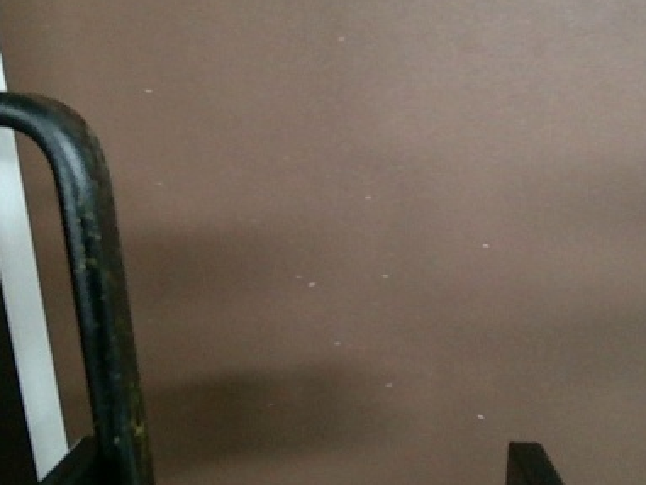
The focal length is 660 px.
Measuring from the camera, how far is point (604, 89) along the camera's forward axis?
0.276m

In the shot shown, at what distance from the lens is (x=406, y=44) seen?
275 mm

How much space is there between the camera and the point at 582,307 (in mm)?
293

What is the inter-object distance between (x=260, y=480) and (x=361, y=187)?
0.483 feet

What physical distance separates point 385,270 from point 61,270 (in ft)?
0.468

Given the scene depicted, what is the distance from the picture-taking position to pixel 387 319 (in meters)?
0.297

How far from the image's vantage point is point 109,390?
13.4cm

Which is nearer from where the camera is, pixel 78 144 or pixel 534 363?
pixel 78 144

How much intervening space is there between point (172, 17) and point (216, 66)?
0.027 meters

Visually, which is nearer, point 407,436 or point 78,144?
point 78,144

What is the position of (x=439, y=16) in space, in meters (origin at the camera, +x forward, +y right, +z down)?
(0.273, 0.049, -0.095)

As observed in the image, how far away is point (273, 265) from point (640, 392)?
0.180 metres

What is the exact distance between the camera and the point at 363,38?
275mm

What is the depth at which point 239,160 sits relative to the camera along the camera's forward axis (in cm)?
28.6

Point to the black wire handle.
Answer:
[94,294]

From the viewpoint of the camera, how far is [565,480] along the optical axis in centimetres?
30.9

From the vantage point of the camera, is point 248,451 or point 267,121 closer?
point 267,121

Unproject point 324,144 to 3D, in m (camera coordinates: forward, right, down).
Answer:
(0.284, 0.001, -0.042)
